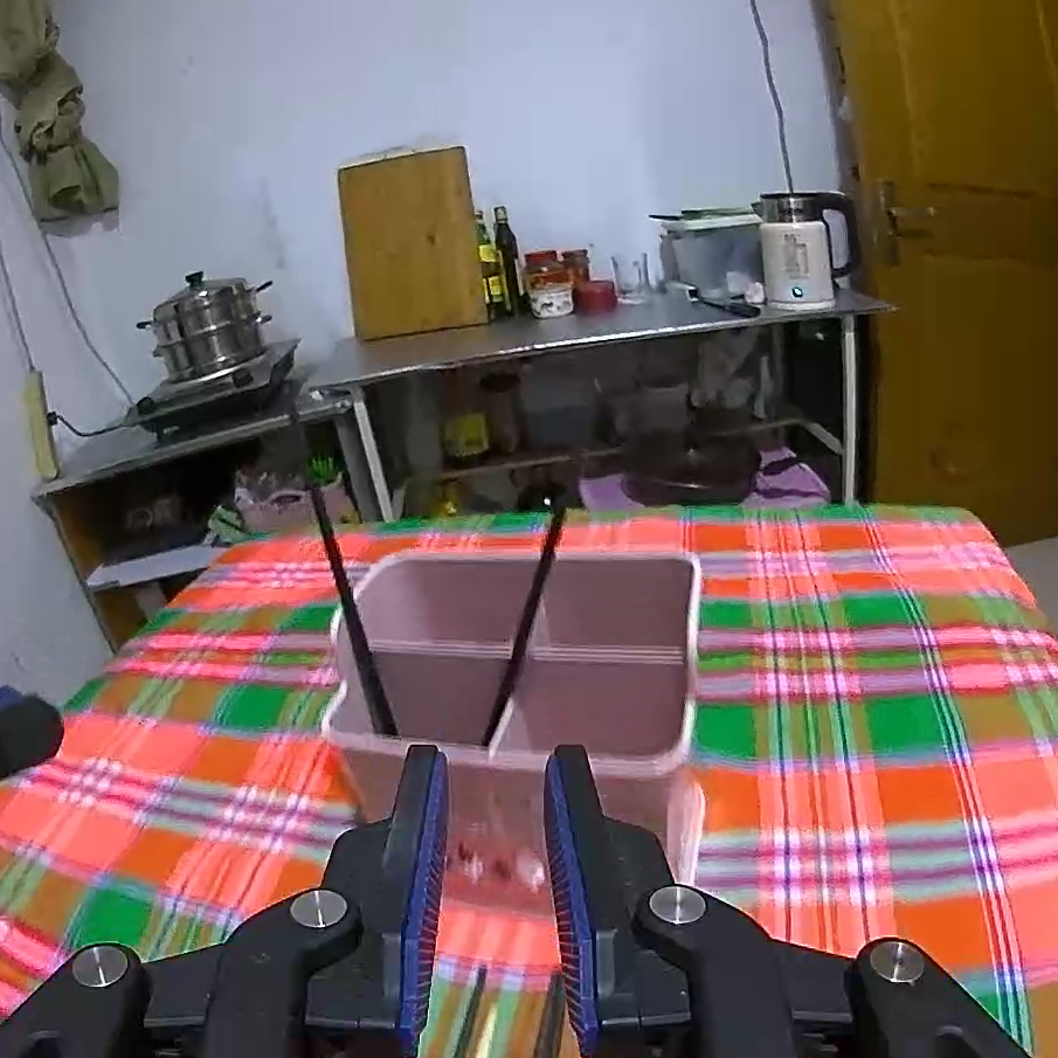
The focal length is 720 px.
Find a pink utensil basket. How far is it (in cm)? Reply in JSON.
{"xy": [608, 677], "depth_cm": 27.8}
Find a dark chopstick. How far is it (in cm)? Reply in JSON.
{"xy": [524, 634], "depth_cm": 28.1}
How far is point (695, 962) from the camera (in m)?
0.069
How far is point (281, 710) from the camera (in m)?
0.472
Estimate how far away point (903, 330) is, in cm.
135.0
